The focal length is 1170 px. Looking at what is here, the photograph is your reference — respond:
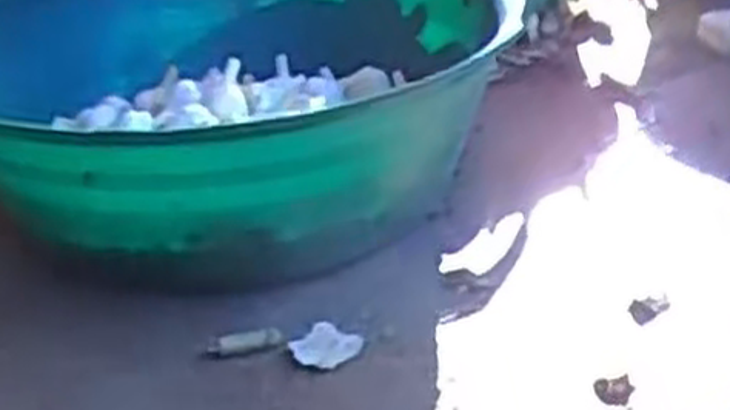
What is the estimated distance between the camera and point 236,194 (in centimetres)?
85.1

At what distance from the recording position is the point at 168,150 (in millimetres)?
814

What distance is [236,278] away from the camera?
3.029 ft

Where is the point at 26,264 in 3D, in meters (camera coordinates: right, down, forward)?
(-0.284, 0.050, 1.002)

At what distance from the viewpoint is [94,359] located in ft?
2.83

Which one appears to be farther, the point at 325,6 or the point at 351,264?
the point at 325,6

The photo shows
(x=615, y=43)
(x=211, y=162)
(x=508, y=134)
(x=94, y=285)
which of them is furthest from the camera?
(x=615, y=43)

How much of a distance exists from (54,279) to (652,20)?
88.2cm

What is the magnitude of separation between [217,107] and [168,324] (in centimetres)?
25.9

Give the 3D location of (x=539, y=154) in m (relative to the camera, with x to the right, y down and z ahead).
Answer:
(0.176, -0.050, 1.172)

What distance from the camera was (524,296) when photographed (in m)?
0.94

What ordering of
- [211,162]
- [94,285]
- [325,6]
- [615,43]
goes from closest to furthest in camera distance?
[211,162] → [94,285] → [325,6] → [615,43]

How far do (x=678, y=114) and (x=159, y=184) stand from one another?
602 mm

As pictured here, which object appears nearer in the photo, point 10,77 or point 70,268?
point 70,268

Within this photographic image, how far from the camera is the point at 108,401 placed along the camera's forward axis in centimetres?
81.0

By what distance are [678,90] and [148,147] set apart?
670 millimetres

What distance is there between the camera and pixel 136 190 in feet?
2.78

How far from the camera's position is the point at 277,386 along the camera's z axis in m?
0.83

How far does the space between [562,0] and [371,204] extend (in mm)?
670

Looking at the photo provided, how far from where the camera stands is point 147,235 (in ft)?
2.89

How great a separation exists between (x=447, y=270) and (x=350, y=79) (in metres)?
0.29

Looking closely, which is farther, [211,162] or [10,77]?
[10,77]

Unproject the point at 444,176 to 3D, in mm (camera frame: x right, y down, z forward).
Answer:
(69, -25, 1009)
